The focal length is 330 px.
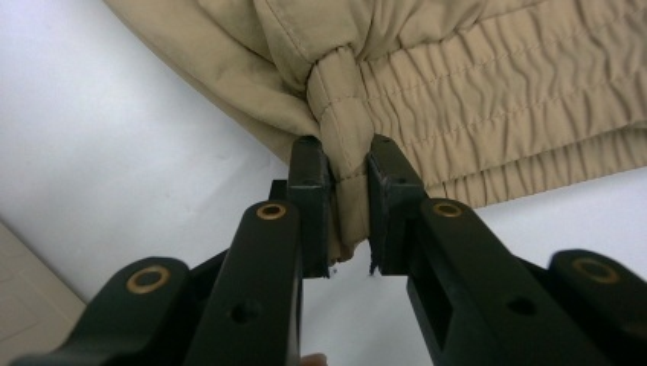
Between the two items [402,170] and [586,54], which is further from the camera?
[586,54]

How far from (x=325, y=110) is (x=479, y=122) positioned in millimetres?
51

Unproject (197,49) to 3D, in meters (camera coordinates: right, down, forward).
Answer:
(-0.041, -0.044, 0.107)

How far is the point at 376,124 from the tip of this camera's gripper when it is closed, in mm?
21

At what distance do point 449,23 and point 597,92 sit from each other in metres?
0.052

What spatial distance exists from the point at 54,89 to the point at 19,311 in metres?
0.084

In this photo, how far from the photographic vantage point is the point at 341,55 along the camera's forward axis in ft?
0.334

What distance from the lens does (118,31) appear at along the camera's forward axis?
5.12 inches

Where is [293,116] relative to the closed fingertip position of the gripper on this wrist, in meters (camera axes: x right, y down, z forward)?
(-0.014, -0.017, 0.000)

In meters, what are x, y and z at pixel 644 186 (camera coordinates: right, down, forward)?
(0.127, 0.001, 0.130)

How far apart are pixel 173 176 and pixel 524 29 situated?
0.134m

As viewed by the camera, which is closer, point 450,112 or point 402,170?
point 402,170

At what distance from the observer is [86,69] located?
0.131m

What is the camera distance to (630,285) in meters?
0.058

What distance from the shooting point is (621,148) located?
0.361 feet

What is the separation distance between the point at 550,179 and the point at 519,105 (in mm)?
28

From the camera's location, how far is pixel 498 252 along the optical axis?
2.49 inches

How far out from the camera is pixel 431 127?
0.110 meters

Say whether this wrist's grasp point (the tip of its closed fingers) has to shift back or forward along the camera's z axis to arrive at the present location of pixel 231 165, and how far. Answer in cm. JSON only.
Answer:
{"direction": "forward", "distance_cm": 2.4}

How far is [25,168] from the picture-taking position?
13.2 centimetres

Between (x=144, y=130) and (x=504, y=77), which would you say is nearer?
(x=504, y=77)

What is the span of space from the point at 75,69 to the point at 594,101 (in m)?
0.187

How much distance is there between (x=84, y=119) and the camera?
0.131 meters

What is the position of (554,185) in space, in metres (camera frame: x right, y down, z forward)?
(0.079, 0.001, 0.113)

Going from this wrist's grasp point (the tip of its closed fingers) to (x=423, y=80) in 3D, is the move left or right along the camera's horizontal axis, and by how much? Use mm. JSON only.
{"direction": "right", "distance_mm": 28}
